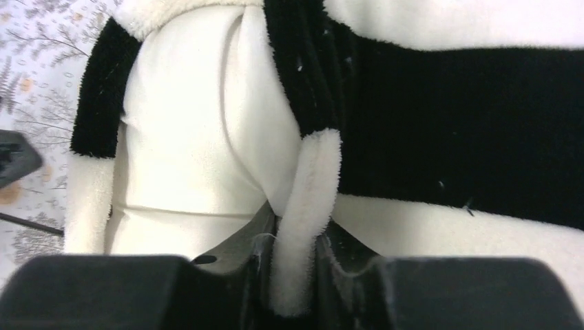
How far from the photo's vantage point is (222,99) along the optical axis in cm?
12.5

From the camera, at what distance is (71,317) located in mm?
30

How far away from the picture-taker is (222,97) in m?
0.125

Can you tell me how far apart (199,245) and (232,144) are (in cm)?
5.2

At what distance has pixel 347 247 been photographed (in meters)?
0.084

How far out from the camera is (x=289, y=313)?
0.093 metres

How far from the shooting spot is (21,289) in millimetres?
32

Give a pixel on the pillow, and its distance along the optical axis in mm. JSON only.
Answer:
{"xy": [192, 117], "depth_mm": 127}

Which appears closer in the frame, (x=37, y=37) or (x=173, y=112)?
(x=173, y=112)

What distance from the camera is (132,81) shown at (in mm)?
130

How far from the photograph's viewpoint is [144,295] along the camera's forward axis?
0.031 m

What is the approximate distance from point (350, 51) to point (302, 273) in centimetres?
8.5

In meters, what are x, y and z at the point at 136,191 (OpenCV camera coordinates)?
(-0.076, 0.011, 0.142)

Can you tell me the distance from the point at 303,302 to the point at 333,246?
23 mm

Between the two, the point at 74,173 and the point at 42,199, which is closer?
the point at 74,173

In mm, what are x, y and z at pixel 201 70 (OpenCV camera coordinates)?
(-39, -41, 124)

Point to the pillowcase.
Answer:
[454, 117]

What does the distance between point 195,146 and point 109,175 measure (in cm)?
4.6
